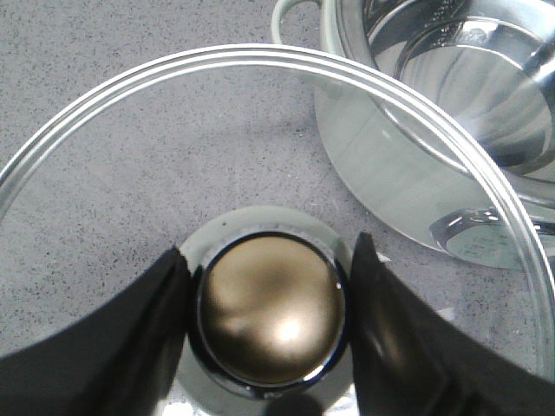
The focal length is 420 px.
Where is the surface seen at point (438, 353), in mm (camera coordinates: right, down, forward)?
(28, 28, 74)

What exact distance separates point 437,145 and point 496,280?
16.6 centimetres

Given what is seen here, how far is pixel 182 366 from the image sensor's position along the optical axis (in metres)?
0.115

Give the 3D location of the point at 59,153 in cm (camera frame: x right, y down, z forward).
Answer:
(-18.5, -3.0, 36.1)

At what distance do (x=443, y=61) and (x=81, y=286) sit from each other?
0.343 metres

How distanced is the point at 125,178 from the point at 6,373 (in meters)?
0.304

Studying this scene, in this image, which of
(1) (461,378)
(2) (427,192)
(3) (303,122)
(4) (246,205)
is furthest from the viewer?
(3) (303,122)

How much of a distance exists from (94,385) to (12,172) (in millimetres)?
114

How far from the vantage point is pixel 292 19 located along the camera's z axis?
0.402m

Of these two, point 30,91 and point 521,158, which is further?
point 30,91

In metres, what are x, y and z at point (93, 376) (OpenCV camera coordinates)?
(-0.027, 0.027, 0.063)

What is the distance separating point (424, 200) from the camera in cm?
23.9

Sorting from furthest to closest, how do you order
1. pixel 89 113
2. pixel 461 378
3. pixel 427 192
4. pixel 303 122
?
pixel 303 122 → pixel 427 192 → pixel 89 113 → pixel 461 378

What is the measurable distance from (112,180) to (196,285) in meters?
0.269

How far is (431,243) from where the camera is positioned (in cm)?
27.4

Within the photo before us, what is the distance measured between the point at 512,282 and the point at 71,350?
32.2 cm

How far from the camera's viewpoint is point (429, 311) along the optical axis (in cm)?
8.8

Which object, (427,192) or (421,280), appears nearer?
(427,192)

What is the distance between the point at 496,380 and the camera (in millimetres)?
66

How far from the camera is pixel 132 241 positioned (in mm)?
333

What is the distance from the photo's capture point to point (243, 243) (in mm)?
112

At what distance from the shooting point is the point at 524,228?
153 mm

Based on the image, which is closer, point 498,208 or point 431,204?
point 498,208
